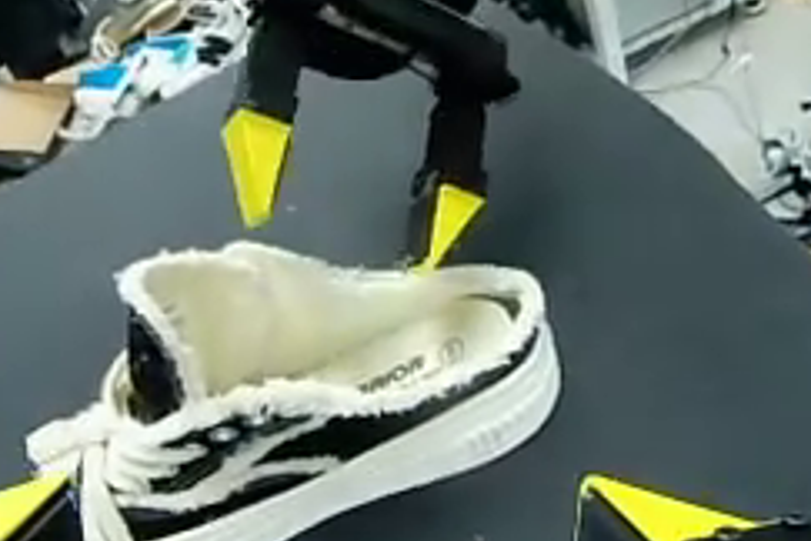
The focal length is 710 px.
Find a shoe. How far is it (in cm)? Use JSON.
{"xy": [312, 409], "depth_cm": 23.7}
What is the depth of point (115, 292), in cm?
50.1
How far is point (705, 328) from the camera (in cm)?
28.8
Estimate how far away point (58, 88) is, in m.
1.629
